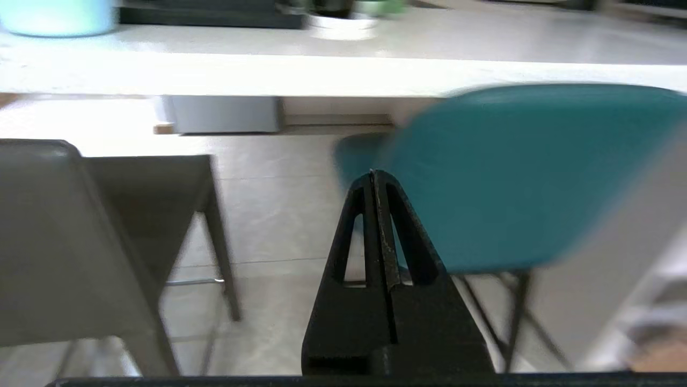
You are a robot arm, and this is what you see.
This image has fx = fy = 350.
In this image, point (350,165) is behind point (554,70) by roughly 28 centimeters.
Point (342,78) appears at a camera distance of 37 centimeters.
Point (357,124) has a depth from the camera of 240 centimeters.
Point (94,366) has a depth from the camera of 93 centimeters.
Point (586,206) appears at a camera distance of 48 centimeters.
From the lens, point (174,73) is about 34 centimeters away.
